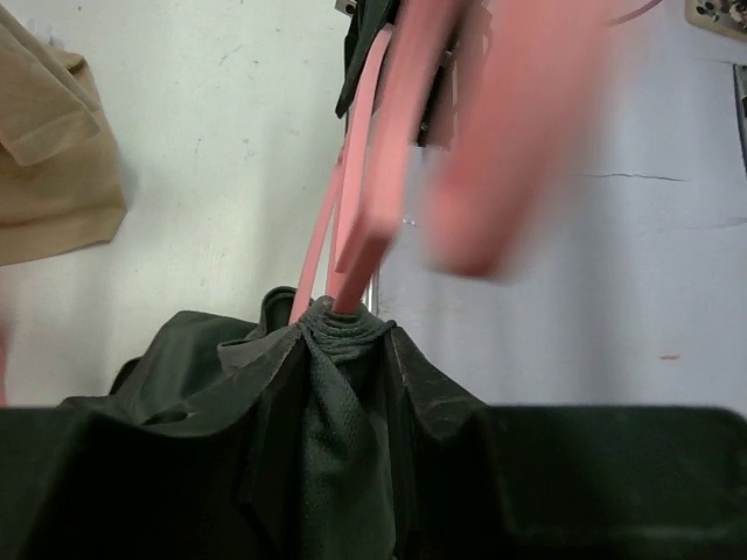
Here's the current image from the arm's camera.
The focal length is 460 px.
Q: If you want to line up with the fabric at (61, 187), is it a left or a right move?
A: Left
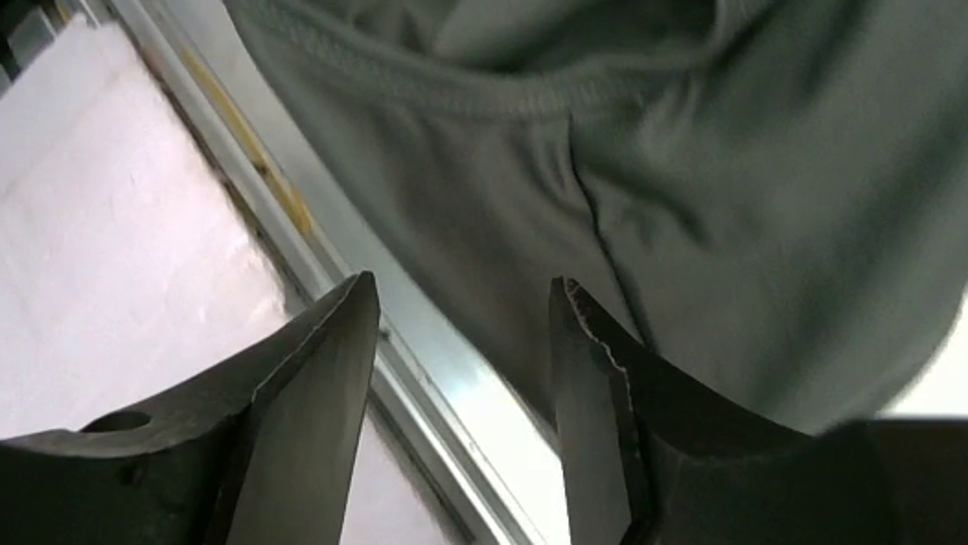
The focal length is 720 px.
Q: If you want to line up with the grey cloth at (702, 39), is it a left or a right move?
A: Right
